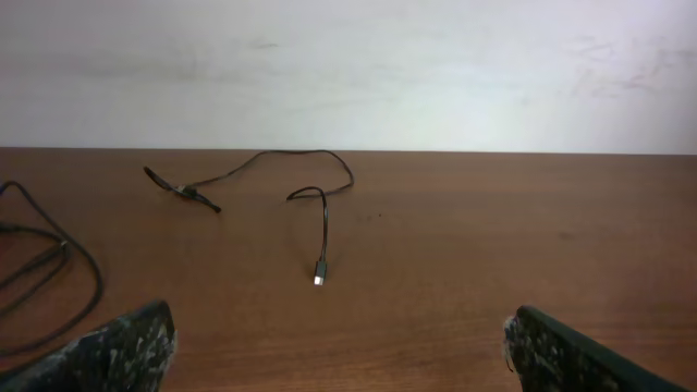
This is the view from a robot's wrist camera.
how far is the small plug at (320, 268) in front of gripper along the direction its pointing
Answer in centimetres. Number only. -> 21.8
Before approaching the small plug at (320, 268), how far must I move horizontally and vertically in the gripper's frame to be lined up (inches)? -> 1.1 to the left; 5.9 down
